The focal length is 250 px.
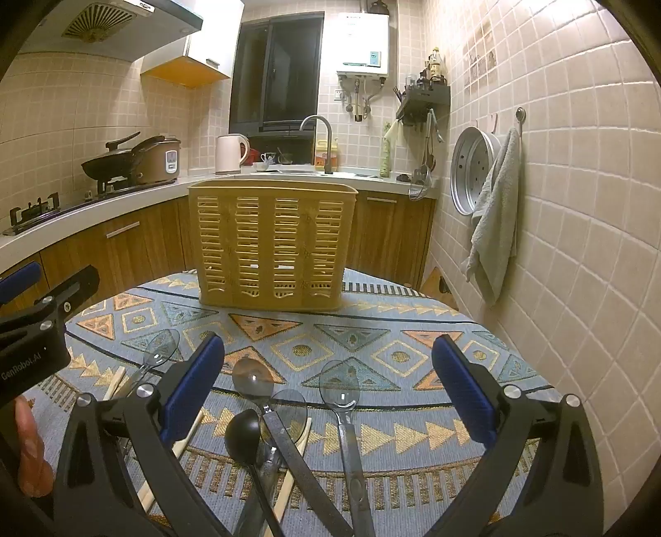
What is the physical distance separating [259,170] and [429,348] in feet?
5.29

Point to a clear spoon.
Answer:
(340, 388)

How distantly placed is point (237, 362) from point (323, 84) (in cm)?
186.0

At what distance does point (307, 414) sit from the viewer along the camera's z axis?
0.584ft

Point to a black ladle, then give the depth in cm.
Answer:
(244, 434), 13.1 cm

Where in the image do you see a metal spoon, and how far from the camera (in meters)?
(252,378), 0.204 meters

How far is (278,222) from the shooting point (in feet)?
0.86

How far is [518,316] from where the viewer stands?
43.0 cm

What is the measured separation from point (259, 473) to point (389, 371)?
0.503 ft

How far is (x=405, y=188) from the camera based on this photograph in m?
1.14

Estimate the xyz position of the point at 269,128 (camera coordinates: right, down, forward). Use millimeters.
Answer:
(-452, -1054, 1663)

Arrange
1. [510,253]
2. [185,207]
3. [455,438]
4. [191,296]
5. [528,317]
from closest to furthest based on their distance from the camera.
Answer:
[455,438] < [191,296] < [528,317] < [510,253] < [185,207]

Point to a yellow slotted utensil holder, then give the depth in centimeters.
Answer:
[273, 248], 27.2 centimeters

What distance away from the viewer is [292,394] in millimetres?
195

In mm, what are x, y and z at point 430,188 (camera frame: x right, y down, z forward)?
(466, -377, 1083)

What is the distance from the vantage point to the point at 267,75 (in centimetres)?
148.8

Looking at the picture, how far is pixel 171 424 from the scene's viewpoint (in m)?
0.05

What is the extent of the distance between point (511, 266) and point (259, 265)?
536 millimetres

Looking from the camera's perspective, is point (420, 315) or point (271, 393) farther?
point (420, 315)

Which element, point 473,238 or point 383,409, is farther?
point 473,238

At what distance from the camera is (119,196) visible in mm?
610

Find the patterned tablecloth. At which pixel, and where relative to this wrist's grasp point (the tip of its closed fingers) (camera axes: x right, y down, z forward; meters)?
[372,339], offset (0.046, 0.042, 0.144)
